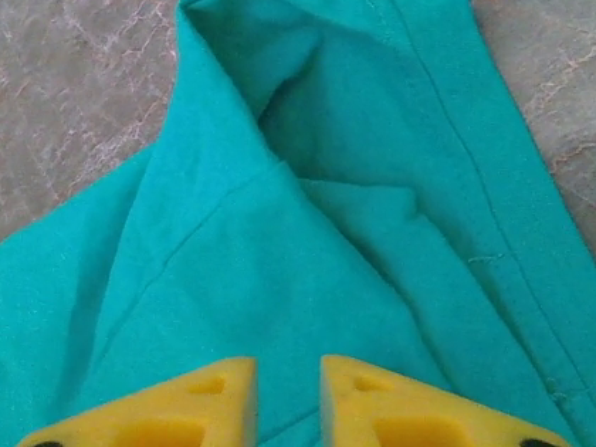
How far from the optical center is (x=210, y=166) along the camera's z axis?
16.1 cm

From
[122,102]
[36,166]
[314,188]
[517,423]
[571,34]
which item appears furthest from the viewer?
[36,166]

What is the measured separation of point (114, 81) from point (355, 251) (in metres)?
0.114

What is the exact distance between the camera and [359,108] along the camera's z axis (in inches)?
6.03

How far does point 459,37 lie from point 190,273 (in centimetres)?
10.1

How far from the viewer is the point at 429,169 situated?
0.147 metres

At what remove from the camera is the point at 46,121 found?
218 mm

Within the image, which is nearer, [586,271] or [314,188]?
[586,271]

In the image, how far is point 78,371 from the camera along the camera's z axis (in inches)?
8.20

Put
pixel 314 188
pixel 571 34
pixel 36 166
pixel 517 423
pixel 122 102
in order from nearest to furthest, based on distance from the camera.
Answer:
pixel 517 423
pixel 571 34
pixel 314 188
pixel 122 102
pixel 36 166

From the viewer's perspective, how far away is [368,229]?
5.93 inches

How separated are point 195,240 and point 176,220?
0.034 ft

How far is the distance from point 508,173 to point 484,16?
0.042m

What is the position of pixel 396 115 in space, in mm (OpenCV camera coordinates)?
(27, -29, 149)

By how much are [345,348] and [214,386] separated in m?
0.077

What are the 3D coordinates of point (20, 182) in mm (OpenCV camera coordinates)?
(-116, -17, 228)

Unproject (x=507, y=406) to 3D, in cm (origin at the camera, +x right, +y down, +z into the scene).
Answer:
(5.1, 4.5, 14.1)

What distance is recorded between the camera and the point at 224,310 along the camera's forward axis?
0.167m

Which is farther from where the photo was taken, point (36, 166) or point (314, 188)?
point (36, 166)

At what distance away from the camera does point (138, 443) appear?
7.3cm

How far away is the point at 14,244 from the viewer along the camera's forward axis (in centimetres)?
21.6

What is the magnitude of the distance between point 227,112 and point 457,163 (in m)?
0.064

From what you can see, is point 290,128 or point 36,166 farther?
point 36,166
